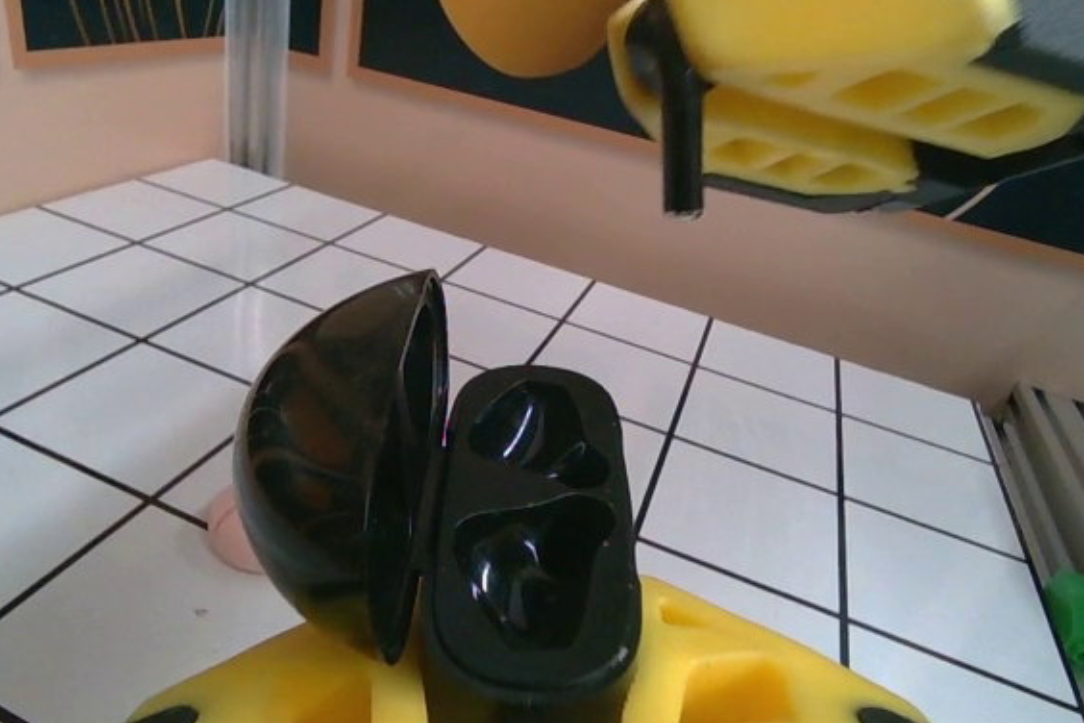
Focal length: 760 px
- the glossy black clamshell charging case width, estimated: 44 millimeters
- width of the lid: 19 millimeters
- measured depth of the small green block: 369 millimeters
